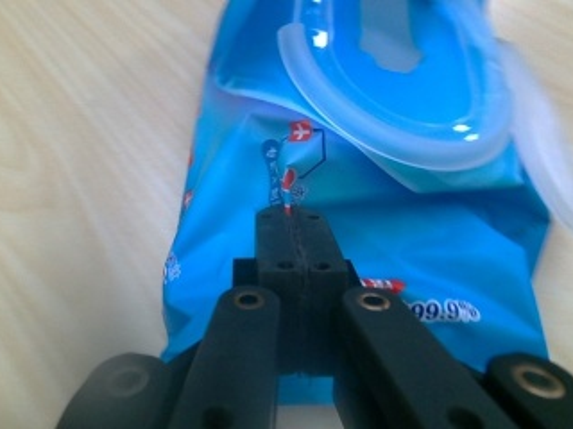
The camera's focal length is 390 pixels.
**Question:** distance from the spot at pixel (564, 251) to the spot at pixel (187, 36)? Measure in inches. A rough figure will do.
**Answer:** 9 in

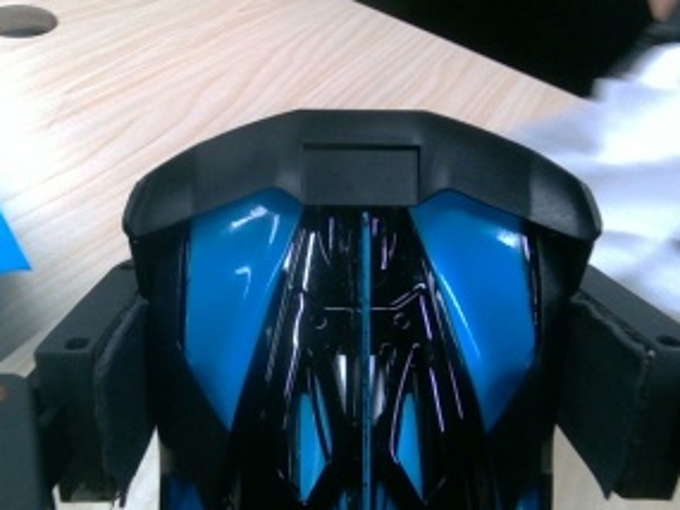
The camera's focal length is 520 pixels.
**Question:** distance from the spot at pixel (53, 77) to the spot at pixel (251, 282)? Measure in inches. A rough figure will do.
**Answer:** 12 in

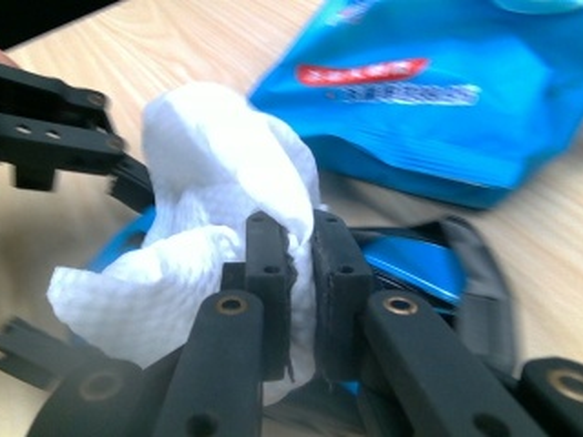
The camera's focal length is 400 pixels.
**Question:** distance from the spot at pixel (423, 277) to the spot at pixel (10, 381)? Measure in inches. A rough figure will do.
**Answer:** 6 in

